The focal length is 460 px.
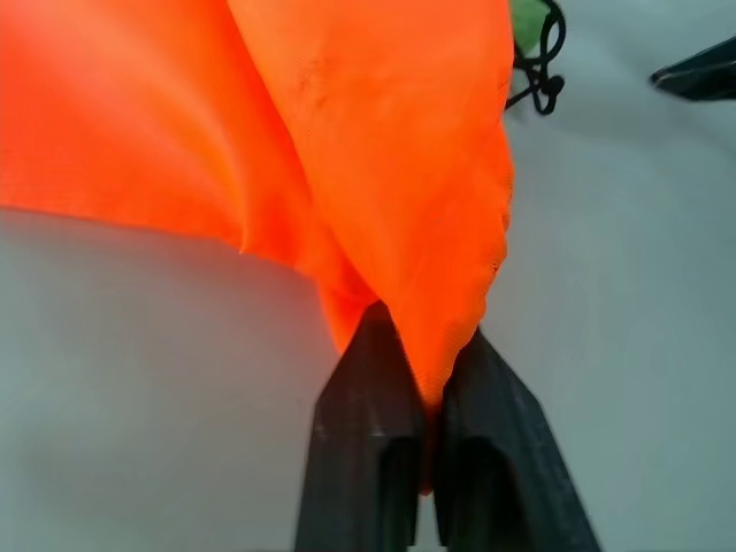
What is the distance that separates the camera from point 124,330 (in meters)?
0.10

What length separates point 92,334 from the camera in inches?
3.77

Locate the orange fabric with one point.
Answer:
(380,148)

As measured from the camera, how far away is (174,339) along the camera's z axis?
0.10 m

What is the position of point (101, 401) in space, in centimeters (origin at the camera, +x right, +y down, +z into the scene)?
(-5.4, 2.5, 9.1)

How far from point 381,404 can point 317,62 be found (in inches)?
2.60

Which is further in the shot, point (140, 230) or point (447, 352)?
point (140, 230)

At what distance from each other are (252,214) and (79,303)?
42mm

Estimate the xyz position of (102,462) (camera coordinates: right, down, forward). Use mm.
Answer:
(-51, 36, 87)

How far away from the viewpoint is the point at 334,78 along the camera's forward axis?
87 millimetres

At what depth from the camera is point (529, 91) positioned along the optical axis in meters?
0.17

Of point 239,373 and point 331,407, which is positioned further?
point 239,373

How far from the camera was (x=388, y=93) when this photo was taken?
87 millimetres

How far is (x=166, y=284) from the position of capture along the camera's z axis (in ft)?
0.34

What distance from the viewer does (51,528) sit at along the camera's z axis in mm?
80

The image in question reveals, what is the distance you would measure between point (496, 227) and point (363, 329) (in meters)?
0.03
